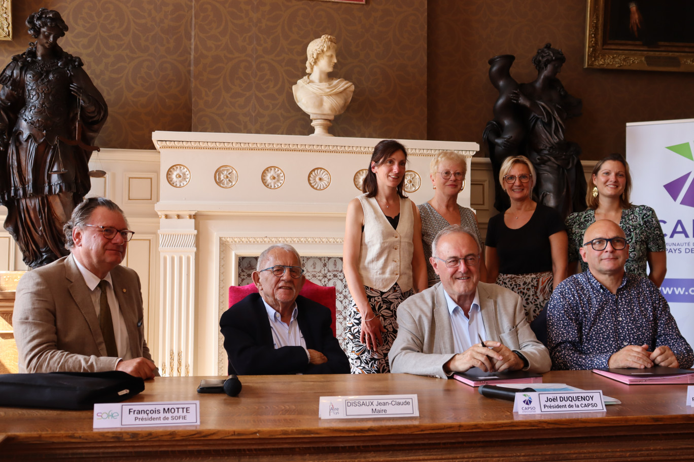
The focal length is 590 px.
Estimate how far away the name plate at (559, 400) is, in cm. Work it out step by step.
Opposite edges: (514, 403), (603, 400)
Real span parallel to the image plane: about 19.1 cm
Apparent span = sqrt((603 - 514)^2 + (403 - 400)^2) = 89 px
Depth = focal length * real span / apparent span = 590 * 19.1 / 89 = 126.6 cm
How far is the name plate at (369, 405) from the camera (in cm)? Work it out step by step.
Opposite edges: (319, 408), (418, 404)
Real span parallel to the image plane: about 20.3 cm
Apparent span = sqrt((418 - 319)^2 + (408 - 404)^2) = 99 px
Depth = focal length * real span / apparent span = 590 * 20.3 / 99 = 121.0 cm
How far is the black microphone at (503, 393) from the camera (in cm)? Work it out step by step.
Opposite edges: (478, 387), (535, 391)
Real span parallel to the image plane: about 13.4 cm
Apparent span = sqrt((535 - 478)^2 + (391 - 387)^2) = 57 px
Depth = focal length * real span / apparent span = 590 * 13.4 / 57 = 138.7 cm
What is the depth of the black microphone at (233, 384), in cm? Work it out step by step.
Opposite edges: (232, 374), (232, 396)
Real span parallel to the image plane: about 5.2 cm
Apparent span = 396 - 374 = 22 px
Depth = focal length * real span / apparent span = 590 * 5.2 / 22 = 139.5 cm
